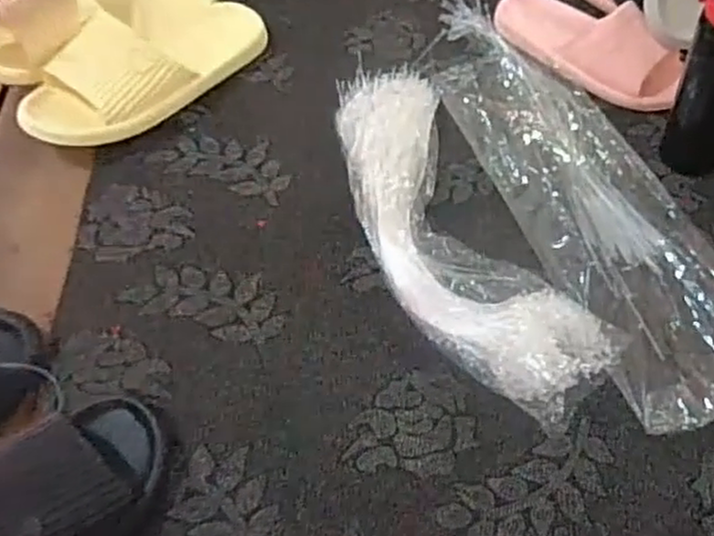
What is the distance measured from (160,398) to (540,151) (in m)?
0.425

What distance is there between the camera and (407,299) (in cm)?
63.1

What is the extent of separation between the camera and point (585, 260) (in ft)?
2.129

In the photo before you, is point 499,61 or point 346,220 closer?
point 346,220

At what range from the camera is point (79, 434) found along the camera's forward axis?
1.928 ft

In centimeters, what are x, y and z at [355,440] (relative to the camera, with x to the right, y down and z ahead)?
(0.3, 13.6, 58.3)

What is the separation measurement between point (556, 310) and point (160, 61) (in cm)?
48.4

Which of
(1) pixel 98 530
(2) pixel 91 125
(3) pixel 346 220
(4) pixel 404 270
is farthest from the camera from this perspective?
(2) pixel 91 125

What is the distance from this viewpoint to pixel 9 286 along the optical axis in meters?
0.704

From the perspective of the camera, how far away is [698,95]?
0.638m

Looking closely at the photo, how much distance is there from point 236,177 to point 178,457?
29.2 centimetres

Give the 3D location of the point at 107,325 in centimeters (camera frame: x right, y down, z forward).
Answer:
(-20.2, 4.8, 67.2)

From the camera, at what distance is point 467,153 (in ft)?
2.451

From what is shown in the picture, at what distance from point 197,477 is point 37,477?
0.101m

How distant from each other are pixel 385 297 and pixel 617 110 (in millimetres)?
348

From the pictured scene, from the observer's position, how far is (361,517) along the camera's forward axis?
544 millimetres

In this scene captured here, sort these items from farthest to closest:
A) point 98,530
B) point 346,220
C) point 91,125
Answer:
point 91,125 > point 346,220 > point 98,530

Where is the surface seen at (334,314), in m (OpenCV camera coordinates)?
(-0.015, 0.041, 0.656)

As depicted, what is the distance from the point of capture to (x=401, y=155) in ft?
2.373

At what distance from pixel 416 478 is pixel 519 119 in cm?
40.3

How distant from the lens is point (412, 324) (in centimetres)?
63.0

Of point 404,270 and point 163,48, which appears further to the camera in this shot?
point 163,48
